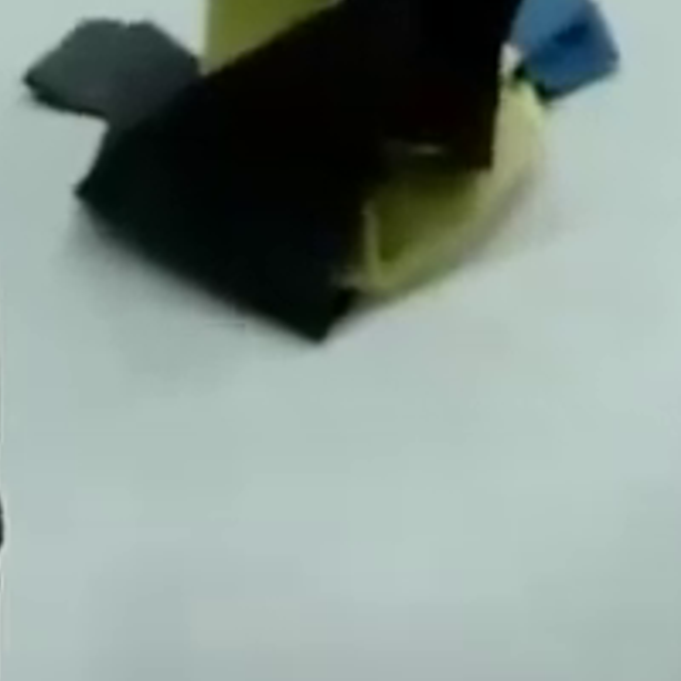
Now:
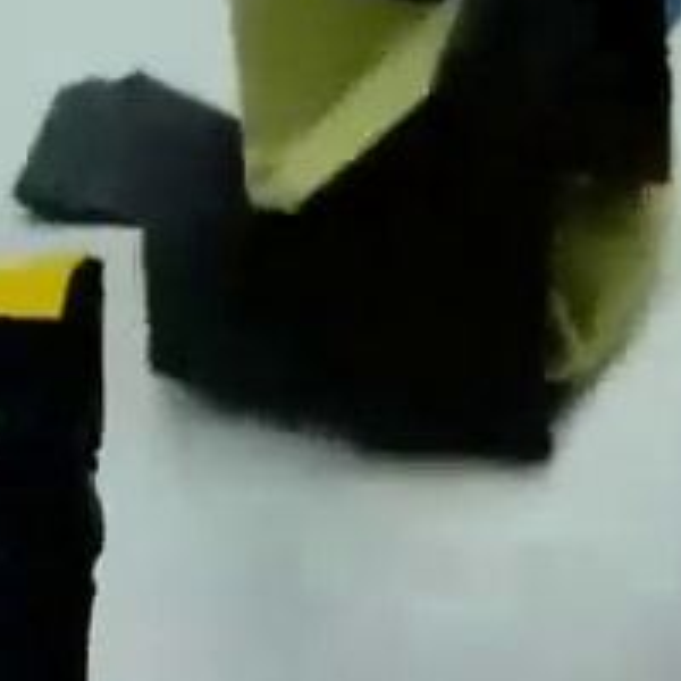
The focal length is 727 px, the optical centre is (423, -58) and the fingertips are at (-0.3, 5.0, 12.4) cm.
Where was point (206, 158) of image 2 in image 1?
[169, 83]
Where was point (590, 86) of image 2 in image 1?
[425, 79]
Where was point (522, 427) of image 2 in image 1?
[315, 305]
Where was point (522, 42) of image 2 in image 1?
[369, 32]
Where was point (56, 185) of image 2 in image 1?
[58, 84]
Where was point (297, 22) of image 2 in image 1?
out of view
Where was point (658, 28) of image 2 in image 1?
[495, 47]
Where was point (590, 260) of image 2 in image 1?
[408, 212]
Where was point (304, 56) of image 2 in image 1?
[252, 19]
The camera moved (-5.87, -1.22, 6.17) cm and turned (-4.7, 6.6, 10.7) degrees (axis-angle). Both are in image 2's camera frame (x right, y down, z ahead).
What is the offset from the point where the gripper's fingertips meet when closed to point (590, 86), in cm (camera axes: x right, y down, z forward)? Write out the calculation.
Match in image 1: (425, 79)
Lens distortion: small
With the camera's turn undone = (425, 79) rotated by (4.7, -6.6, -10.7) degrees = (362, 24)
Parallax in x = 362 - 590 = -228 px
Pixels from centre = 362 - 423 = -61 px
Depth = (focal length * move right - pixels from centre * move ahead) / parallax = (727 * (-5.87) - (-61) * 6.17) / (-228) = (-4267.49 - (-376.37)) / (-228) = -3891.12 / (-228) = 17.1 cm
Right of the camera: about 4.1 cm
Down from the camera: about 3.5 cm
Offset = (right, down, depth) - fingertips = (4.1, 3.5, 17.1) - (-0.3, 5.0, 12.4) = (4.4, -1.5, 4.7) cm
Between the fingers? no
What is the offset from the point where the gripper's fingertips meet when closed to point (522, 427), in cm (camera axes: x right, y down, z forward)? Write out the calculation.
Match in image 1: (315, 305)
Lens distortion: too large to triangulate
Depth by eye: about 13.9 cm
Right of the camera: about 2.3 cm
Down from the camera: about 11.2 cm
Offset = (right, down, depth) - fingertips = (2.3, 11.2, 13.9) - (-0.3, 5.0, 12.4) = (2.6, 6.2, 1.5) cm
Between the fingers? no
